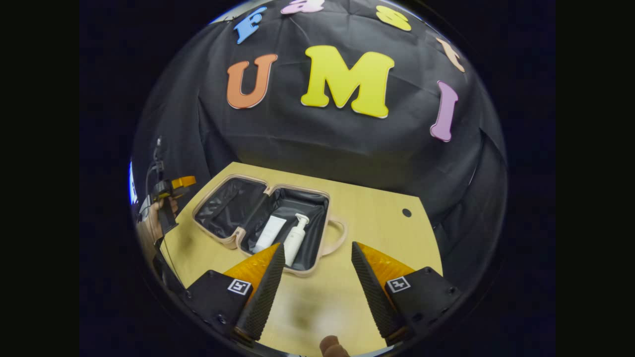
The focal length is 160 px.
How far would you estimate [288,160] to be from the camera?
2.514 feet

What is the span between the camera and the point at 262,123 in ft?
2.27

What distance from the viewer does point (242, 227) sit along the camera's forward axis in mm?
387

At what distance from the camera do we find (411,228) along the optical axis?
0.52 m

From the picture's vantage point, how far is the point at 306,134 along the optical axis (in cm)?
65.8

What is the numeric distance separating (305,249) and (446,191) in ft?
2.68

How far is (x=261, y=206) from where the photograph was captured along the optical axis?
47.9 cm

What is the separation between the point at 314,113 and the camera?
1.953 ft

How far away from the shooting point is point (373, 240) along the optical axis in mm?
466

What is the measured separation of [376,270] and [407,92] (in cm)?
65.2

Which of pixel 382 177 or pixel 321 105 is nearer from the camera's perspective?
pixel 321 105

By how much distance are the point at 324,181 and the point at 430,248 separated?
0.59m

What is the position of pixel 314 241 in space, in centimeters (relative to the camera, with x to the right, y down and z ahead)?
(-1.5, 19.8, 40.4)

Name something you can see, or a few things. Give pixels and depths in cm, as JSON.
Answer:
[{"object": "tabletop", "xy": [377, 218], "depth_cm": 55.9}]

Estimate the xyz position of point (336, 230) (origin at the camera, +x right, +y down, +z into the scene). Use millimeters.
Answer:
(55, 195, 493)

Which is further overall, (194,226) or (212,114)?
(212,114)

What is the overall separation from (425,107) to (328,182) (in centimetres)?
59.7

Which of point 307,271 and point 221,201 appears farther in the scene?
point 221,201
